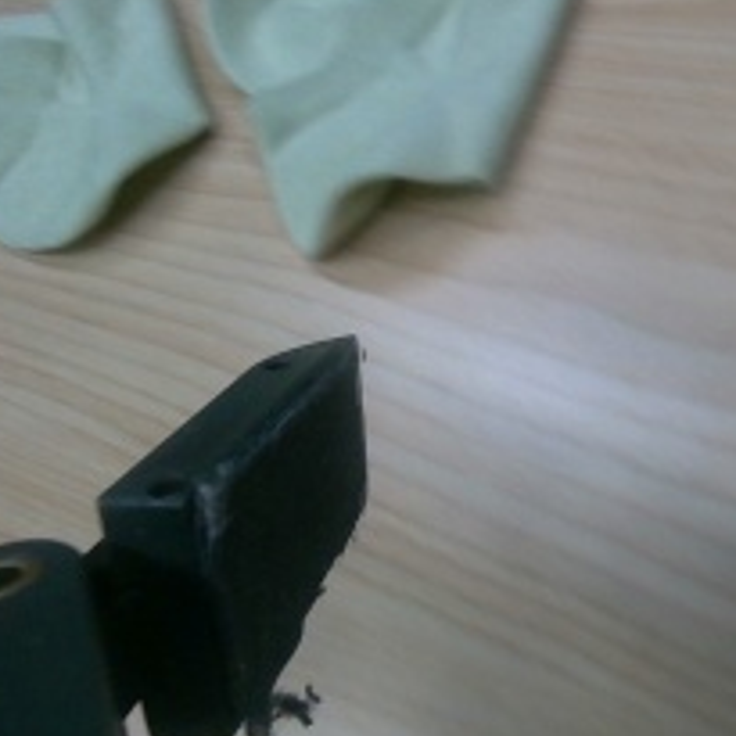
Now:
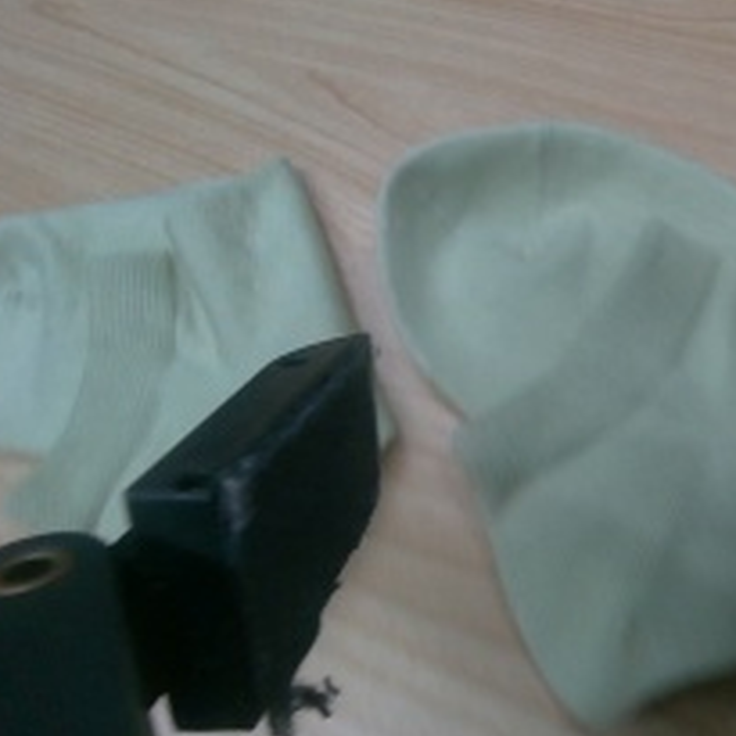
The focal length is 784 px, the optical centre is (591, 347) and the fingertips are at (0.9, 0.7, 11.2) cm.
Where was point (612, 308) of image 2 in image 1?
[370, 21]
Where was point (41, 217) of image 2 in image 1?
out of view
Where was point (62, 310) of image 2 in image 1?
out of view
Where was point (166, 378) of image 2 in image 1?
[47, 110]
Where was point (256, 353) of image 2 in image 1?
[114, 85]
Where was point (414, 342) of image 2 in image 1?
[228, 63]
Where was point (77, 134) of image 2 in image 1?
out of view
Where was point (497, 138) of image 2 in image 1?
out of view
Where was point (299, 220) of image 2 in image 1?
[157, 7]
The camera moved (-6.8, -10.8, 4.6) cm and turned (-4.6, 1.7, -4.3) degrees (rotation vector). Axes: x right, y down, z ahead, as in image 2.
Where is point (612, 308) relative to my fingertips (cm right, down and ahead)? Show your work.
In image 1: (370, 21)
Lens distortion: small
Without the rotation = (370, 21) rotated by (4.6, -1.7, 4.3) degrees = (364, -76)
Disparity in y = -76 - 308 = -384 px
Pixels from centre = -76 - 347 = -423 px
Depth = (focal length * move down - pixels from centre * move ahead) / disparity = (784 * (-10.8) - (-423) * 4.6) / (-384) = (-8467.2 - (-1945.8)) / (-384) = -6521.4 / (-384) = 17.0 cm
Right of the camera = (x - centre x) * depth / focal length = (612 - 591) * 17.0 / 784 = 0.5 cm
Down from the camera = (y - centre y) * depth / focal length = (308 - 347) * 17.0 / 784 = -0.8 cm
Offset = (right, down, depth) - fingertips = (0.5, -0.8, 17.0) - (0.9, 0.7, 11.2) = (-0.4, -1.5, 5.8) cm
Between the fingers? no
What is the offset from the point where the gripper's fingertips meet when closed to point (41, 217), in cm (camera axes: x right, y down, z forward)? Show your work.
In image 1: out of view, so can't triangulate
Depth ~ 19.1 cm
Right of the camera ~ -13.6 cm
Down from the camera ~ -3.2 cm
Offset = (right, down, depth) - fingertips = (-13.6, -3.2, 19.1) - (0.9, 0.7, 11.2) = (-14.5, -3.9, 7.9) cm
Between the fingers? no
